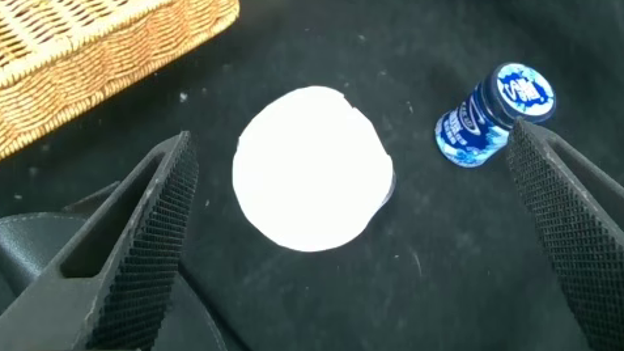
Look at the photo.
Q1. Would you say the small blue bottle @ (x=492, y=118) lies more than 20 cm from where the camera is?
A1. Yes.

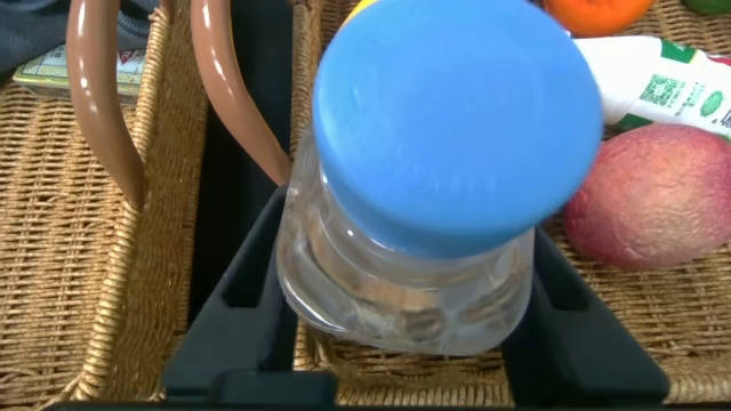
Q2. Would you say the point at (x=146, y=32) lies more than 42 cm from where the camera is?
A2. No.

